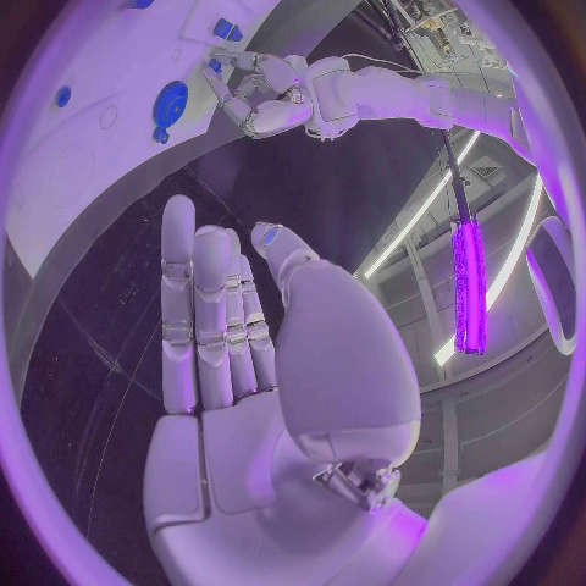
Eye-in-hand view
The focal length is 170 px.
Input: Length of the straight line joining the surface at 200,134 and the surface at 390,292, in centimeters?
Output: 294.1
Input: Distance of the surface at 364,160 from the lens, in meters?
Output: 0.728
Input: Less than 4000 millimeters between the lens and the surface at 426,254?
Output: yep
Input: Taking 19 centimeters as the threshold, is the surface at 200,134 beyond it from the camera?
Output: yep
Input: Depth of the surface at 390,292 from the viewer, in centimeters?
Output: 246.3
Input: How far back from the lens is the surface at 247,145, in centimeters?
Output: 66.0
